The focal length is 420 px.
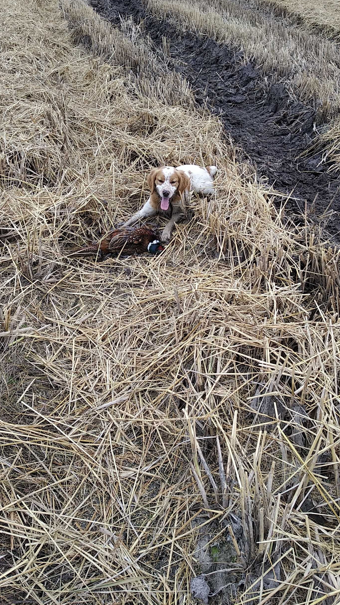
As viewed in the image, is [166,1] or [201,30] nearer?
[201,30]

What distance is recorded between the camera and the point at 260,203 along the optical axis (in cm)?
386

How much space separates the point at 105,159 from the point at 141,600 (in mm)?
4021

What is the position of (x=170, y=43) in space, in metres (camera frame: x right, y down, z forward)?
(0.02, -5.58, 8.85)

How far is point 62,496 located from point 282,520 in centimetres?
102

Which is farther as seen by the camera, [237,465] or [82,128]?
[82,128]

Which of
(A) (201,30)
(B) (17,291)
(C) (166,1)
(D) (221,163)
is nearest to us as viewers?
(B) (17,291)

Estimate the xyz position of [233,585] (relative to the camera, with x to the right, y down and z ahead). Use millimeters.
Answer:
(261, 1168, 1759)

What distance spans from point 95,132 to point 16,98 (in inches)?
52.4

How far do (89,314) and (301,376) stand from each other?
58.6 inches

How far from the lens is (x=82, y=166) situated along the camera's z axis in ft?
14.4

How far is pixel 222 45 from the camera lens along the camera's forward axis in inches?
316

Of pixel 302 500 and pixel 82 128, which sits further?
pixel 82 128

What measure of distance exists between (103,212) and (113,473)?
2449 mm

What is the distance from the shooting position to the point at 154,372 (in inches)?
101

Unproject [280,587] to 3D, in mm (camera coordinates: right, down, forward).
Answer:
(428, 1101, 1646)

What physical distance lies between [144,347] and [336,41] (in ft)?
29.5

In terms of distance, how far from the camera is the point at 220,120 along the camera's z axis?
565 cm

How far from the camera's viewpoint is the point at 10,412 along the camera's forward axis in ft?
7.63

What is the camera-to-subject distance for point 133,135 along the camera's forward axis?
5002mm

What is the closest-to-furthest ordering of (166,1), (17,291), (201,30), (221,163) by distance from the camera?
(17,291)
(221,163)
(201,30)
(166,1)

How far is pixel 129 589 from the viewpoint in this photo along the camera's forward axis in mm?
1726

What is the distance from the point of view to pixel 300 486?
1884 millimetres
